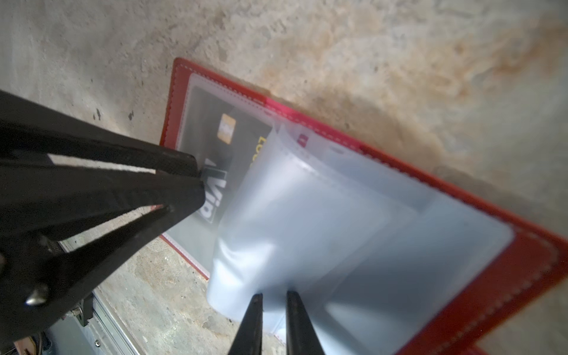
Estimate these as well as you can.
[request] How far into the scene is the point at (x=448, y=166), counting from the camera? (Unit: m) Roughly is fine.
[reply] Roughly 0.06 meters
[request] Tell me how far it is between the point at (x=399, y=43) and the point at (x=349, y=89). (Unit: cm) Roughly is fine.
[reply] Roughly 2 centimeters
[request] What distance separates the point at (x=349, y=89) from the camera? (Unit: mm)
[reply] Roughly 71 millimeters
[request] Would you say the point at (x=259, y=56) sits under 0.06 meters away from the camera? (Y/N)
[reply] N
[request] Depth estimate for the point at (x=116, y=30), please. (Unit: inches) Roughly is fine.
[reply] Roughly 5 inches
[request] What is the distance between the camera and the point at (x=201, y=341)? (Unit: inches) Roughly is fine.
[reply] Roughly 6 inches
